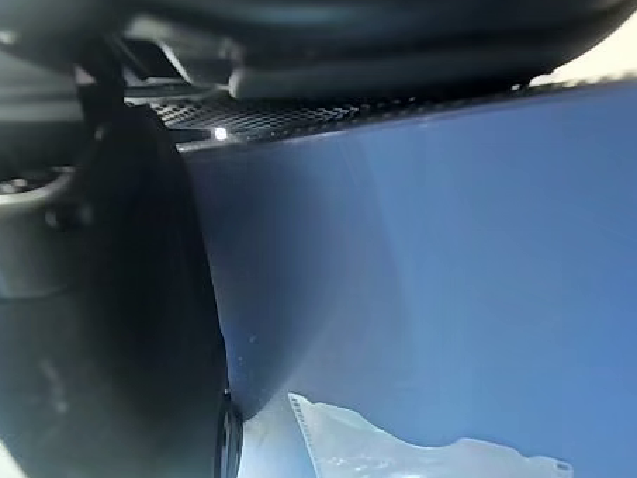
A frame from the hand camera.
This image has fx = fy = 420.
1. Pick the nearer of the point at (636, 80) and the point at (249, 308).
point at (636, 80)
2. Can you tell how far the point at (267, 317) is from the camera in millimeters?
86
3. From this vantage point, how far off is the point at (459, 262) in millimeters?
71
